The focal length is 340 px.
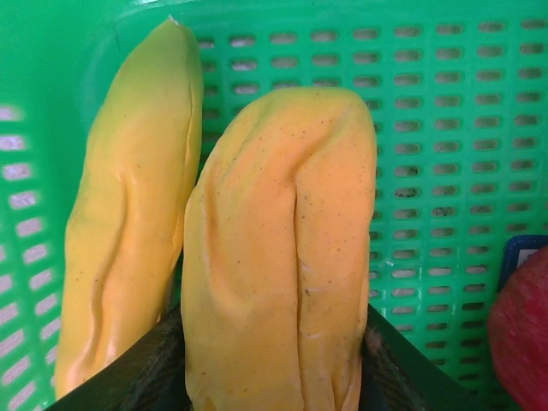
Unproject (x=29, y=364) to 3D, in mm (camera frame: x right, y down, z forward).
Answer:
(-91, 60, 126)

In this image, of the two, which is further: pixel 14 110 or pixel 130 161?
pixel 14 110

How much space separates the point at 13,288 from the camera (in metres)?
0.117

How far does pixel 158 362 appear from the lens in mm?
65

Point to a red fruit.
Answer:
(522,334)

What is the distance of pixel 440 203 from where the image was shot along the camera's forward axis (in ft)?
0.371

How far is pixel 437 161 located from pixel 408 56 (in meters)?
0.035

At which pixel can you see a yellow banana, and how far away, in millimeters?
(274, 240), 71 millimeters

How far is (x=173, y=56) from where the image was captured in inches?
3.19

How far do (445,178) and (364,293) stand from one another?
5.8 cm

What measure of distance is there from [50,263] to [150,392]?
8.6 centimetres

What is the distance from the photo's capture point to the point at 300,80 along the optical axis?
0.106m

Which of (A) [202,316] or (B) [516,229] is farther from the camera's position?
(B) [516,229]

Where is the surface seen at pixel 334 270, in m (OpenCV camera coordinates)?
(0.013, 0.014, 0.072)

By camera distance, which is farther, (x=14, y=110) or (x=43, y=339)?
(x=43, y=339)

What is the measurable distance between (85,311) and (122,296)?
1.0 centimetres

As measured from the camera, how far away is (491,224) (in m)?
0.115

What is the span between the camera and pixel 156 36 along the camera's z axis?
0.269ft

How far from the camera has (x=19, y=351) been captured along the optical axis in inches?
4.83
